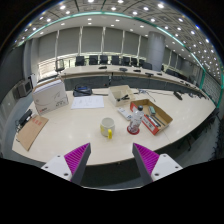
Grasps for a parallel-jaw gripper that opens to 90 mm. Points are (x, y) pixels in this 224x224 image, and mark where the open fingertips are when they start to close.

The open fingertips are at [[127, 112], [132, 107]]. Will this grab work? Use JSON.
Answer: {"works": false, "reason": "misses"}

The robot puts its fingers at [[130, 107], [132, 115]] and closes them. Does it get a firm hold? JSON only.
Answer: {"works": false, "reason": "misses"}

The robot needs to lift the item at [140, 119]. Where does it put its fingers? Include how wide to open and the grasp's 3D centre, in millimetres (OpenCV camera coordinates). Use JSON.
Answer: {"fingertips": [[133, 109], [145, 111]], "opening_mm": 75, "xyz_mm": [152, -5, 475]}

